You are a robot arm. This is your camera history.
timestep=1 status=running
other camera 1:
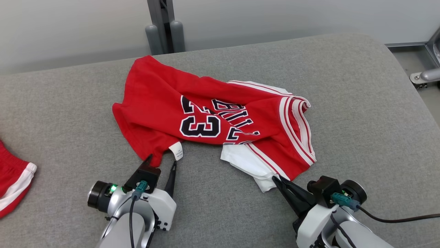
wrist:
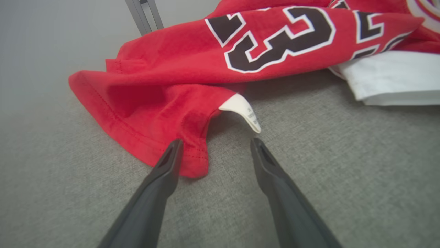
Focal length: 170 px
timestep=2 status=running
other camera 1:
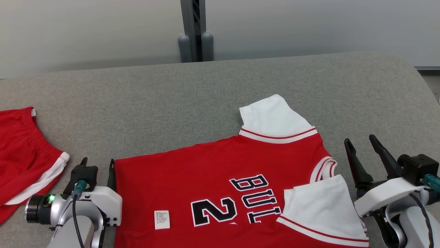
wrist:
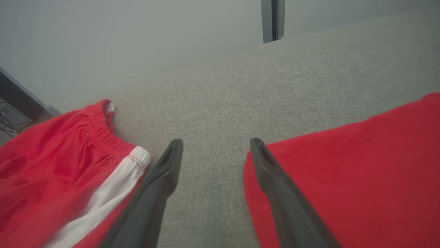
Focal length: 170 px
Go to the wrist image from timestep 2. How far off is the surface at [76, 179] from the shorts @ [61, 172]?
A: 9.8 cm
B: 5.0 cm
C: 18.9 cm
B

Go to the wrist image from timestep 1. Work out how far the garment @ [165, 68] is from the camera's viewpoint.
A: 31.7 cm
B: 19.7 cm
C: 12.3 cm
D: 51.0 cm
C

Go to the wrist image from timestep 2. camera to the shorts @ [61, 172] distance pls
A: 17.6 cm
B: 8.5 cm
A

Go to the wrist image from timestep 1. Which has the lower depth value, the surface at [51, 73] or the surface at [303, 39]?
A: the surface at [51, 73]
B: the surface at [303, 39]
B

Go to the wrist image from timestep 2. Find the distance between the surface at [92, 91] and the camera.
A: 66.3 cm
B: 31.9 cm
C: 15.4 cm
A

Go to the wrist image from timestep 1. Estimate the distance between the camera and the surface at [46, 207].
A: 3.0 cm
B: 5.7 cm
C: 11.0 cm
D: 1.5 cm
C

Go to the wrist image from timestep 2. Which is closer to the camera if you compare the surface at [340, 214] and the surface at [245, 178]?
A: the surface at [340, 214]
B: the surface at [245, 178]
A

